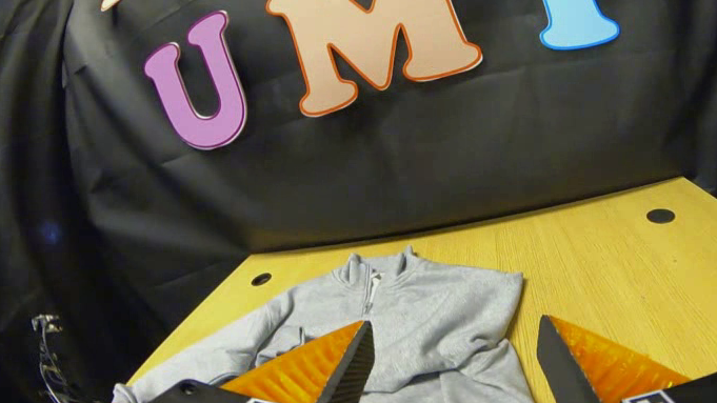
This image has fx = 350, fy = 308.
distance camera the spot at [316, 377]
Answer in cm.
10.4
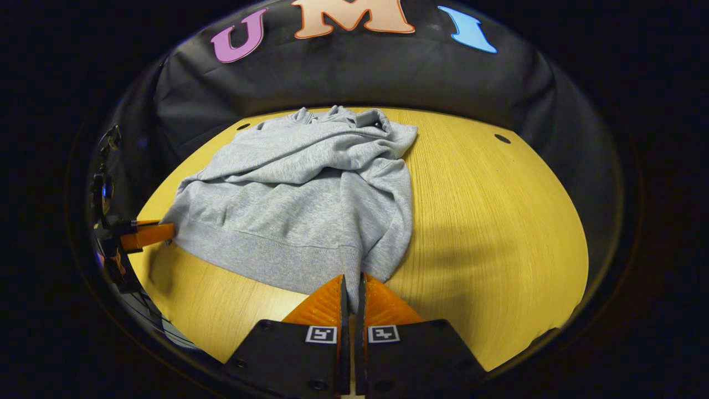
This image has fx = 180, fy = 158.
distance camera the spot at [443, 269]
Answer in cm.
13.7
